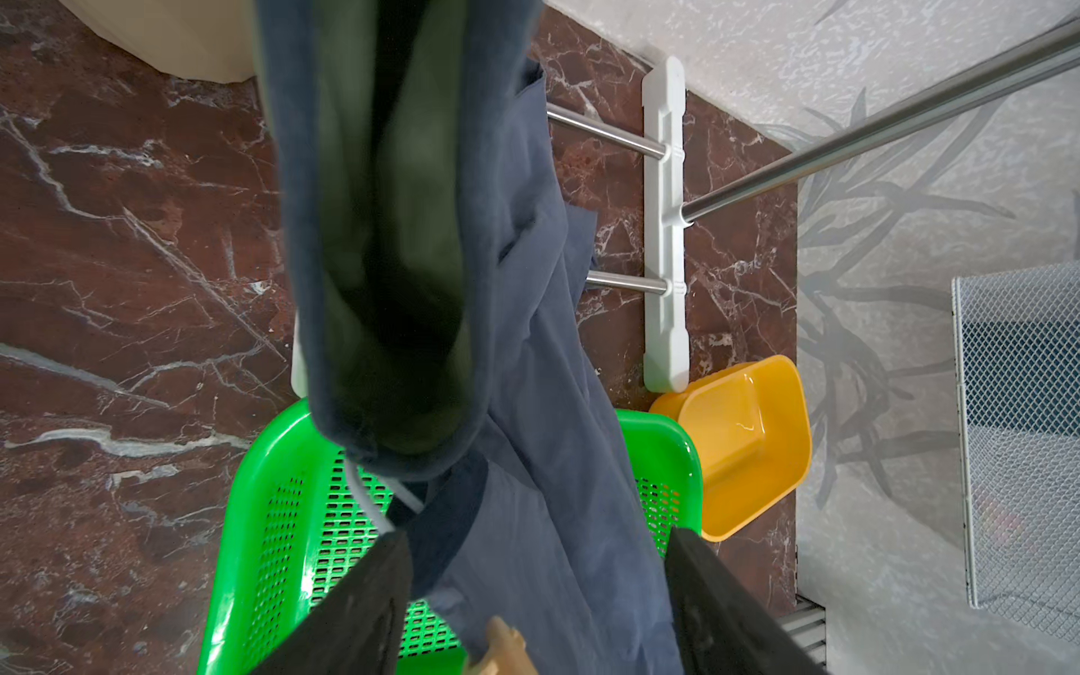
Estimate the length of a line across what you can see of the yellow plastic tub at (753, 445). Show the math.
Actual size ≈ 18.3 cm
Edge pixels: (716, 373), (773, 505)
Apparent size = √((773 − 716)² + (505 − 373)²) = 144 px
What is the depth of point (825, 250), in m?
0.67
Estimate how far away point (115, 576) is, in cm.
25.3
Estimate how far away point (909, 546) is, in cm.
53.4
